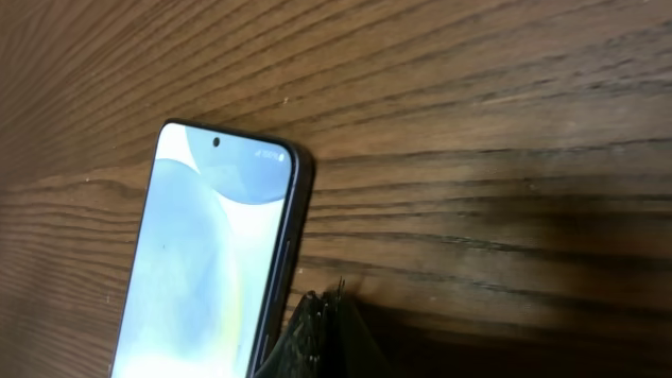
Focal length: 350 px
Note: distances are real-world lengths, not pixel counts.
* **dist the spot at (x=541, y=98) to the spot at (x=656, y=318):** 50 mm
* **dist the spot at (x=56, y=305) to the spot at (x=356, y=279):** 188 mm
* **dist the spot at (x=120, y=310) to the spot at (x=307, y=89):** 133 mm
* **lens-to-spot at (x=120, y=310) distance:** 157 mm
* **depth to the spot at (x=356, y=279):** 99 mm
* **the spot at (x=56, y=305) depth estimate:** 188 mm
